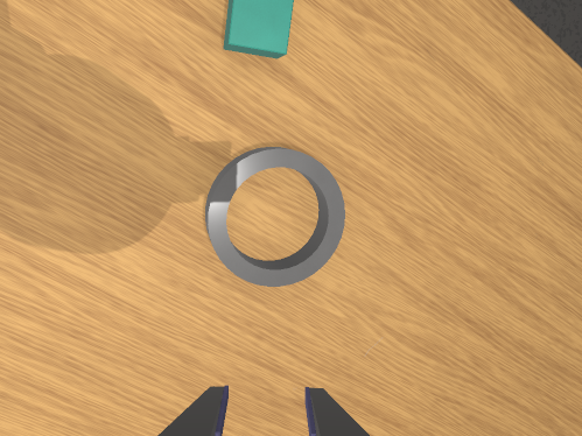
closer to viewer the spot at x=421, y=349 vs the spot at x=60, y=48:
the spot at x=60, y=48
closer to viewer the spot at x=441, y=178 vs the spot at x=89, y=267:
the spot at x=89, y=267
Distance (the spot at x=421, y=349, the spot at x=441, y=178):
15.1cm
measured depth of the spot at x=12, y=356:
35.2cm
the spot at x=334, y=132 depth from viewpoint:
37.9cm
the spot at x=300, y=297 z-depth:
40.0cm
